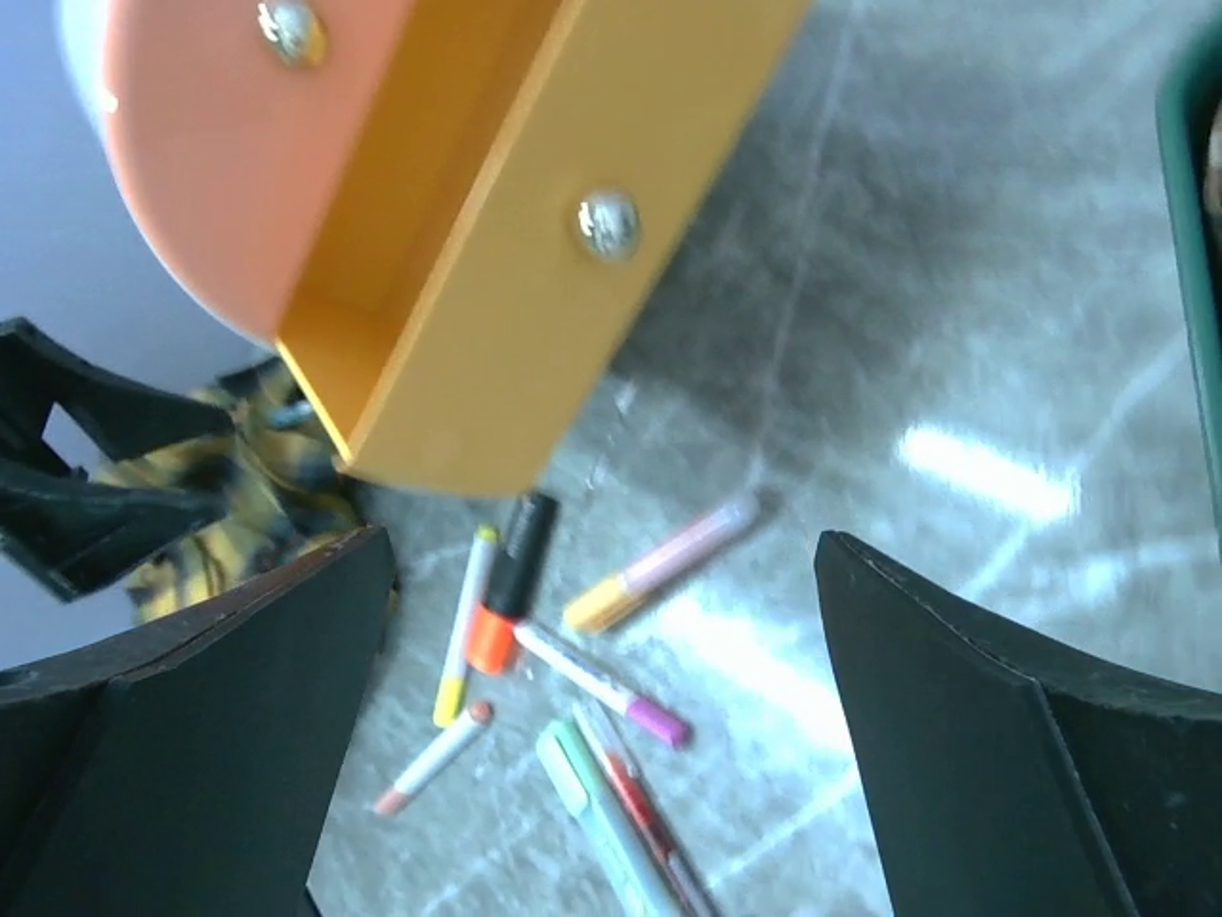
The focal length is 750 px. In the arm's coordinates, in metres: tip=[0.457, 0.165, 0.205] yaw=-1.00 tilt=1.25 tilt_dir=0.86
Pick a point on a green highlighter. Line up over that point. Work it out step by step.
Green highlighter: at (562, 749)
Spot straight below the gripper: (938, 600)
Error right in the image ≈ -0.188 m
Error up in the image ≈ -0.066 m
Image right, in the arm's axes = (cos(yaw), sin(yaw)) = (cos(-1.00), sin(-1.00)) = (0.540, -0.841)
Image up, in the arm's axes = (-sin(yaw), cos(yaw)) = (0.841, 0.540)
Move = error right * image right + error up * image up = -0.188 * (0.540, -0.841) + (-0.066) * (0.841, 0.540) = (-0.157, 0.122) m
Target = tip + move = (0.457, 0.165) + (-0.157, 0.122) = (0.300, 0.287) m
Distance to move = sqrt((-0.157)^2 + 0.122^2) = 0.199 m
Lined up to begin with (within 0.02 m)? 0.199 >= 0.02, so no
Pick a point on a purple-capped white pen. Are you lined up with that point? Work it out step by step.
Purple-capped white pen: at (537, 639)
Spot straight below the gripper: (938, 600)
Error right in the image ≈ -0.211 m
Error up in the image ≈ -0.011 m
Image right, in the arm's axes = (cos(yaw), sin(yaw)) = (cos(-1.00), sin(-1.00)) = (0.540, -0.841)
Image up, in the arm's axes = (-sin(yaw), cos(yaw)) = (0.841, 0.540)
Move = error right * image right + error up * image up = -0.211 * (0.540, -0.841) + (-0.011) * (0.841, 0.540) = (-0.123, 0.172) m
Target = tip + move = (0.457, 0.165) + (-0.123, 0.172) = (0.334, 0.337) m
Distance to move = sqrt((-0.123)^2 + 0.172^2) = 0.211 m
Lined up (within 0.02 m)? 0.211 >= 0.02, so no
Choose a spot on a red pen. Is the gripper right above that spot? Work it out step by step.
Red pen: at (617, 763)
Spot straight below the gripper: (938, 600)
Error right in the image ≈ -0.161 m
Error up in the image ≈ -0.070 m
Image right, in the arm's axes = (cos(yaw), sin(yaw)) = (cos(-1.00), sin(-1.00)) = (0.540, -0.841)
Image up, in the arm's axes = (-sin(yaw), cos(yaw)) = (0.841, 0.540)
Move = error right * image right + error up * image up = -0.161 * (0.540, -0.841) + (-0.070) * (0.841, 0.540) = (-0.146, 0.098) m
Target = tip + move = (0.457, 0.165) + (-0.146, 0.098) = (0.311, 0.263) m
Distance to move = sqrt((-0.146)^2 + 0.098^2) = 0.176 m
Lined up (within 0.02 m)? 0.176 >= 0.02, so no
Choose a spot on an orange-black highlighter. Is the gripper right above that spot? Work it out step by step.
Orange-black highlighter: at (524, 543)
Spot straight below the gripper: (938, 600)
Error right in the image ≈ -0.219 m
Error up in the image ≈ 0.042 m
Image right, in the arm's axes = (cos(yaw), sin(yaw)) = (cos(-1.00), sin(-1.00)) = (0.540, -0.841)
Image up, in the arm's axes = (-sin(yaw), cos(yaw)) = (0.841, 0.540)
Move = error right * image right + error up * image up = -0.219 * (0.540, -0.841) + 0.042 * (0.841, 0.540) = (-0.083, 0.207) m
Target = tip + move = (0.457, 0.165) + (-0.083, 0.207) = (0.374, 0.372) m
Distance to move = sqrt((-0.083)^2 + 0.207^2) = 0.223 m
Lined up (within 0.02 m)? 0.223 >= 0.02, so no
